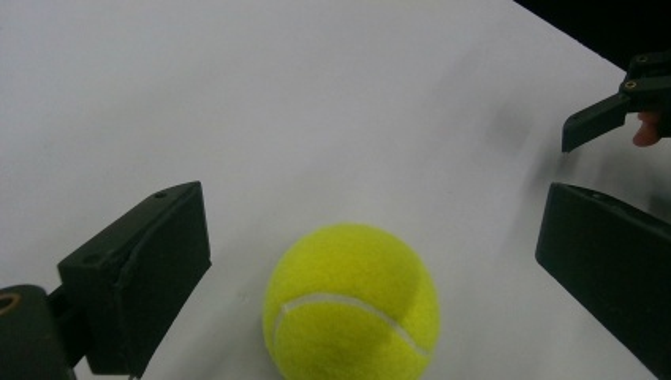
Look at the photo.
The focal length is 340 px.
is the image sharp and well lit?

It's a bit soft and dim, but clear enough to make out the main things.

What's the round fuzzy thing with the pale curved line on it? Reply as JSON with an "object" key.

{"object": "tennis ball"}

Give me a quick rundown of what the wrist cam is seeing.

A yellow-green tennis ball sits on a plain white surface, between two dark gripper jaws. At the right edge there's another dark jointed piece with what looks like a fingertip next to it. The top right corner is black.

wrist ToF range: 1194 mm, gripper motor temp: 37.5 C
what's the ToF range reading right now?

The wrist ToF range reads 1194 mm.

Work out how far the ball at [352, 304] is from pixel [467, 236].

12.6 centimetres

